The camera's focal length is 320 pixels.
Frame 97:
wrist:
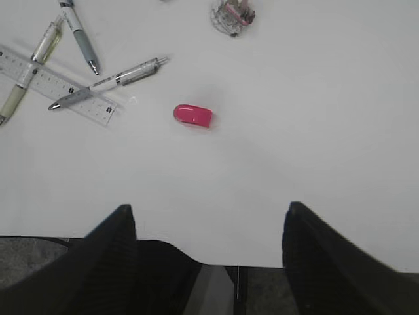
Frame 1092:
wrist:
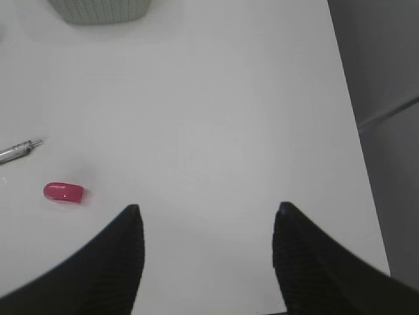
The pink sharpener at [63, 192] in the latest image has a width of 1.9 centimetres.
